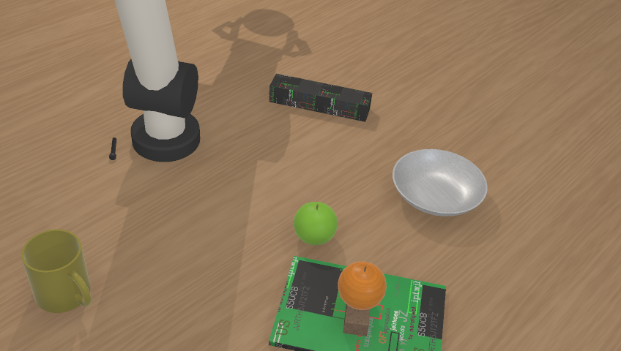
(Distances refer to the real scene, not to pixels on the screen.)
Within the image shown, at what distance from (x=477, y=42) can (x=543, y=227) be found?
23.61 inches

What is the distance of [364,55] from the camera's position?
160.2 cm

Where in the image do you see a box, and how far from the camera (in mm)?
[320,97], 1408 mm

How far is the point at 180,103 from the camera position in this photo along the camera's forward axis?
120.6cm

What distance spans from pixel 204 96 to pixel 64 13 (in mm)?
460

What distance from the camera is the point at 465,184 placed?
50.54 inches

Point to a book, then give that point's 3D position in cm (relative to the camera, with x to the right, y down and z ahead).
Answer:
(324, 311), at (2.1, 20.2, 105.8)

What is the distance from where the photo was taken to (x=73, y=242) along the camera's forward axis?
103.8 cm

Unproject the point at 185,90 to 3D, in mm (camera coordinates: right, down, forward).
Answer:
(-215, -147, 1220)

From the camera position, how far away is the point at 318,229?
3.684 feet

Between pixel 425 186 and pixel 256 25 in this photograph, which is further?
pixel 256 25

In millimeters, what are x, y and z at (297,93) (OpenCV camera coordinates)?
(-26, -163, 1416)

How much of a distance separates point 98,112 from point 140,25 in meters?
0.36

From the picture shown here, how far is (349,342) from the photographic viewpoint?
101.9 centimetres

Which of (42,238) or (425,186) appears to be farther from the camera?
(425,186)

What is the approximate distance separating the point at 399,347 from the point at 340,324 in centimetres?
9.1

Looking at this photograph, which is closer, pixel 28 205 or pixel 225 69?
pixel 28 205

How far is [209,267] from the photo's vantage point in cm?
111.7

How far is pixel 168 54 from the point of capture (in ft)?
3.78
